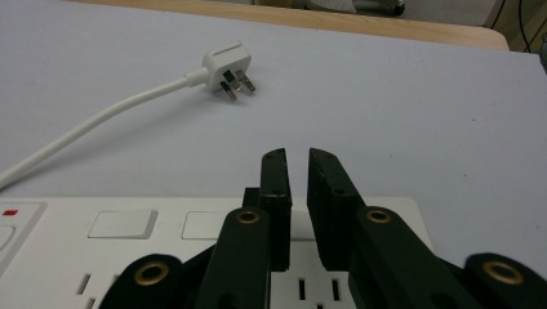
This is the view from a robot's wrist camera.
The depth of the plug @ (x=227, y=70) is 21.6 cm.
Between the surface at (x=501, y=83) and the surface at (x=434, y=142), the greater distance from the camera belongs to the surface at (x=501, y=83).
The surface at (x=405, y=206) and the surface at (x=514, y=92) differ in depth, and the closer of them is the surface at (x=405, y=206).
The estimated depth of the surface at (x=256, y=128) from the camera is 20.6 cm.
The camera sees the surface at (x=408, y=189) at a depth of 16.4 cm.
